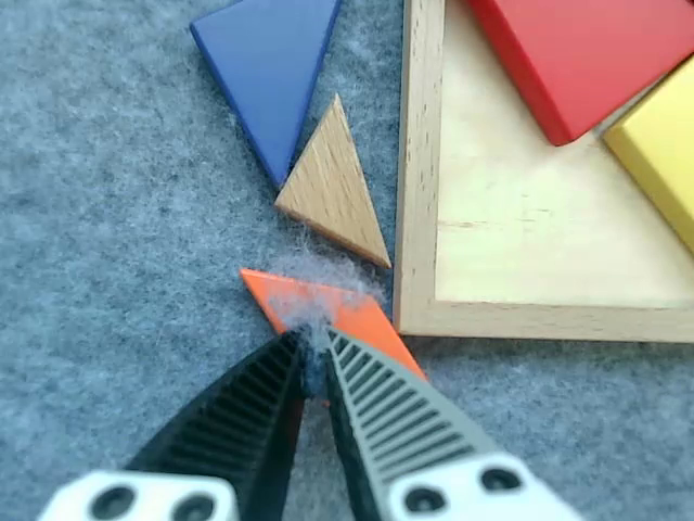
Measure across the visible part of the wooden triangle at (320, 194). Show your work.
True size ~ 2.3 cm
Edges: (278, 208), (365, 181)
Size in the image = sqrt((365 - 278)**2 + (208 - 181)**2) = 91 px
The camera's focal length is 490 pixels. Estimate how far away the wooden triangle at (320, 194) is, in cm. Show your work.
Distance = focal length * true size / size in the image = 490 * 2.3 / 91 = 12.4 cm
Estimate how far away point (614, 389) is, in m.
0.142
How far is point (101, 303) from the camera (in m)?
0.124
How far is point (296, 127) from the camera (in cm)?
12.5
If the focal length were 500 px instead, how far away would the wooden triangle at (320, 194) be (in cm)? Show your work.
Distance = focal length * true size / size in the image = 500 * 2.3 / 91 = 12.6 cm
